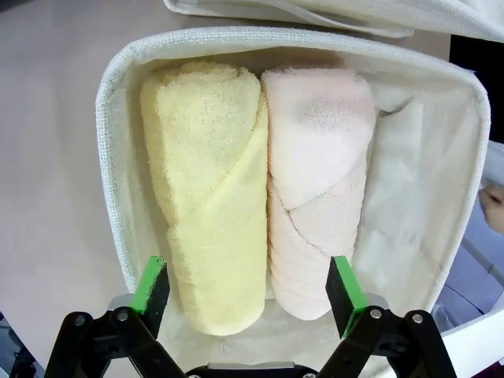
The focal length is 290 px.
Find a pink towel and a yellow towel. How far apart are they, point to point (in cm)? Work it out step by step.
Pink towel: pixel (323, 117), depth: about 15.5 cm
Yellow towel: pixel (205, 109), depth: about 14.5 cm
Difference across the image: about 6.5 cm
Depth difference = 15.5 - 14.5 = 1.0 cm
Total distance = sqrt(difference across the image^2 + depth difference^2) = sqrt(6.5^2 + 1.0^2) = 6.6 cm
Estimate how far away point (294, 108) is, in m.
0.157
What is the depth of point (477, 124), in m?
0.142
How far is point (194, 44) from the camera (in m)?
0.102
